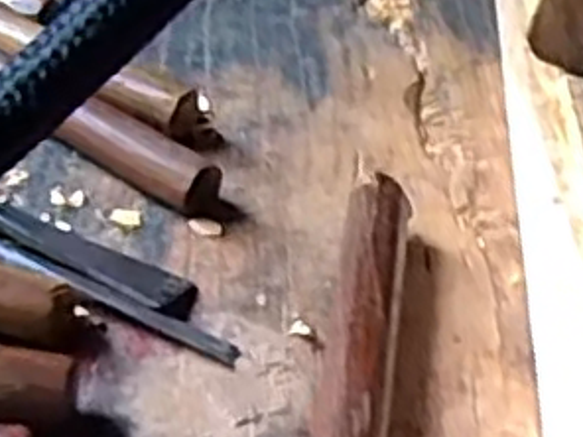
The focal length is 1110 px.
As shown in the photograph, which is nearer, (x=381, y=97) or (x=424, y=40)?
(x=381, y=97)

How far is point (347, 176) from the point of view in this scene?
1.217ft

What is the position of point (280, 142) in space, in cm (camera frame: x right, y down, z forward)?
(-0.4, -2.6, 38.1)

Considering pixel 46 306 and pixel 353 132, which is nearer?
pixel 46 306

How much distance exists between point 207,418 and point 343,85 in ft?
0.608

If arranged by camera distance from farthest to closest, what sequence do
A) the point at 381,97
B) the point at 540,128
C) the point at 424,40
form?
the point at 424,40, the point at 381,97, the point at 540,128

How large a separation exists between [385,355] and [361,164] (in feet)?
0.366

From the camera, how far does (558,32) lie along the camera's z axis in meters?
0.380

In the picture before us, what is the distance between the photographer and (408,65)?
0.445 m

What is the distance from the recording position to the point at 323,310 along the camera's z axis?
0.310 m

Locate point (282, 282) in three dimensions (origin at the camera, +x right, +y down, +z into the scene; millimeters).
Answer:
(-3, 18, 319)

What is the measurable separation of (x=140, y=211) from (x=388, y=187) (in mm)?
75

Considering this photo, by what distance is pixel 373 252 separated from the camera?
30.4 cm

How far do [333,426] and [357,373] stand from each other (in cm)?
1.9

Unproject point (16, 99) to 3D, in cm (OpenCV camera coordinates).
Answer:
(-9.2, -4.0, 36.5)

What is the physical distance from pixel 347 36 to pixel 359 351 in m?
0.214

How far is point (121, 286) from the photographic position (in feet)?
0.969

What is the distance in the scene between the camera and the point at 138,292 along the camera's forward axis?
0.969ft

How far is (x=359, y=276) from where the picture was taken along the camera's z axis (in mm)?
296

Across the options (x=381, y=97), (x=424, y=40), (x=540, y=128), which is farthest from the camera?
(x=424, y=40)

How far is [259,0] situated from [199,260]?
0.188m

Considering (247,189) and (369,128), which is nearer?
(247,189)

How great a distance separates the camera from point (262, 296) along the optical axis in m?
0.312
